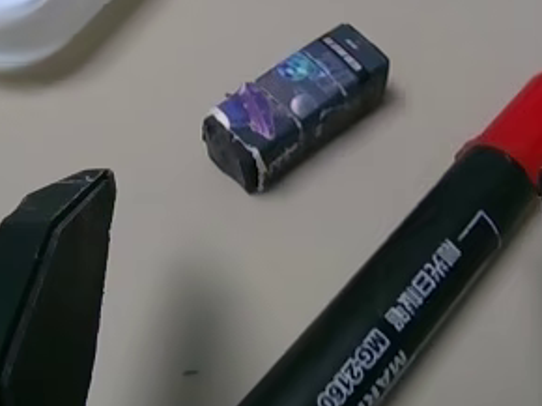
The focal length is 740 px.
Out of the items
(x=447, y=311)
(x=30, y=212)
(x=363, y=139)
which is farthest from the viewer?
(x=363, y=139)

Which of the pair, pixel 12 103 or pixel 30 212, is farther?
pixel 12 103

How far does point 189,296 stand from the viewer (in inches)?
6.12

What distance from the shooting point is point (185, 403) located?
0.477ft

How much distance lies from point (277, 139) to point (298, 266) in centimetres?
2.7

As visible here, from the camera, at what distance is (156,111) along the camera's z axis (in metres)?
0.177

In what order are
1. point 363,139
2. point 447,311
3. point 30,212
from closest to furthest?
point 30,212 → point 447,311 → point 363,139

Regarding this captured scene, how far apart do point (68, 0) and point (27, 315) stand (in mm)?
107

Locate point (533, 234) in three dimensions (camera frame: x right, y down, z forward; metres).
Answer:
(0.057, 0.007, 0.162)

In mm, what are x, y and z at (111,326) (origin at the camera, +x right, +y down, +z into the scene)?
(-33, 25, 152)

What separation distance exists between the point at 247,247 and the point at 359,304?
0.032 meters

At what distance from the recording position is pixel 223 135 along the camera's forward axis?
15.8 cm

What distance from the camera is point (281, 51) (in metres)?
0.186

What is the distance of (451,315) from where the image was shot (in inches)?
6.05

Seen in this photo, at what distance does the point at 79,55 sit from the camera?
0.605 ft

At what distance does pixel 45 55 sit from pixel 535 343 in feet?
0.419

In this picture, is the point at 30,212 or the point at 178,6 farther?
the point at 178,6

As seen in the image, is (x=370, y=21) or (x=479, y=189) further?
(x=370, y=21)

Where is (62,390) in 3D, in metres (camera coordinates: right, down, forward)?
(-0.027, 0.024, 0.097)

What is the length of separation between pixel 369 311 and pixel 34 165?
0.084 metres

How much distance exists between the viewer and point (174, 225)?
163 mm

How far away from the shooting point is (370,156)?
0.560 feet

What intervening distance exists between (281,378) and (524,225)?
2.64 inches
